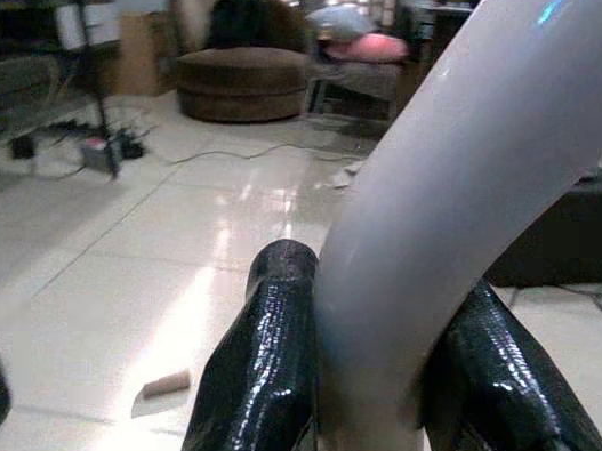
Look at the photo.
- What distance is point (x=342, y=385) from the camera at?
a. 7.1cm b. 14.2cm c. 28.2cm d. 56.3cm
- a
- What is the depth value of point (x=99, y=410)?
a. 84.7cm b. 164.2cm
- a
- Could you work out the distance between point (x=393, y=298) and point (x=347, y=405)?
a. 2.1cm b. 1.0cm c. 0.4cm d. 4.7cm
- a
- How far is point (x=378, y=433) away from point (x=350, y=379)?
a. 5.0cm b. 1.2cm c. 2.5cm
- b
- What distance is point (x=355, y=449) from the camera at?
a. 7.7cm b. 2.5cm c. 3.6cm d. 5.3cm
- a
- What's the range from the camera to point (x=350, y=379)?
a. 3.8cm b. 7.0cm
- b
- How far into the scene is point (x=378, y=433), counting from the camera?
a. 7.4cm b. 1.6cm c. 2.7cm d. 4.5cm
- a
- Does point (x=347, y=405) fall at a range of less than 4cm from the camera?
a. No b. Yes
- a
